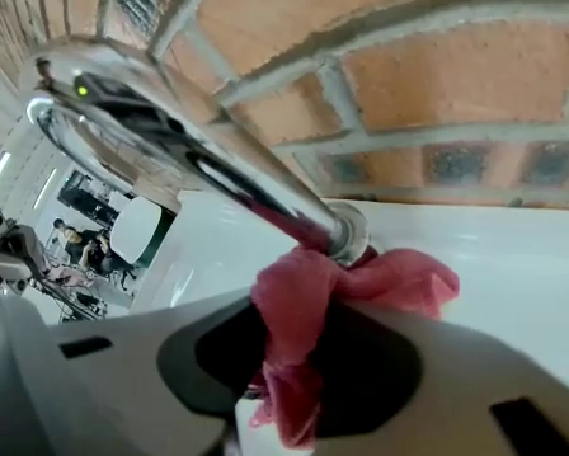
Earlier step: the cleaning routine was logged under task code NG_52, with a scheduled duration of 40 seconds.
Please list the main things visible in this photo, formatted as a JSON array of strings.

["faucet", "cloth", "gripper", "brick-patterned wall", "white sink surface", "person in the background"]

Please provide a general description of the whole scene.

A gripper is holding a pink cloth against the base of a shiny metal faucet. The faucet stands on a glossy white surface in front of a wall with a brick pattern. A bright room with a person and assorted equipment is visible in the background.

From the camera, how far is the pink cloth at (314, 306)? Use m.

It's roughly 0.090 m from the lens.

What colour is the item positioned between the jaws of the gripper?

Pinkish red

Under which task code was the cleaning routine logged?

The cleaning routine was logged under task code NG_52.

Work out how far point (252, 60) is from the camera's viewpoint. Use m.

That's 0.080 m.

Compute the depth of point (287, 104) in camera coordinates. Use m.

0.104 m.

